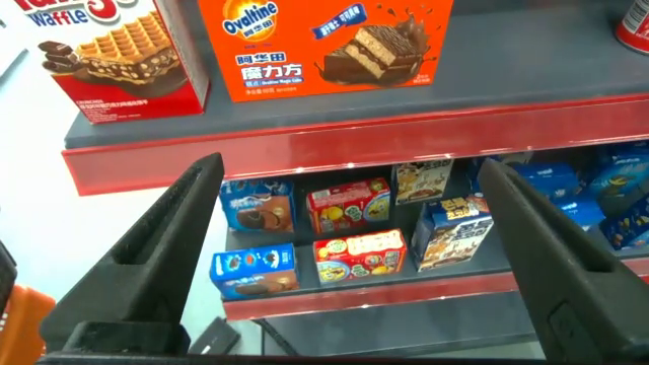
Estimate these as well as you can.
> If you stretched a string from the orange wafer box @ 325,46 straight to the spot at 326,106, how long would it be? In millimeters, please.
Approximately 53 mm
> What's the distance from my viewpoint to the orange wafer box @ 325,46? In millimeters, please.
Approximately 268 mm
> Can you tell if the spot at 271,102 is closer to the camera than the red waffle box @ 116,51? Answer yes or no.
No
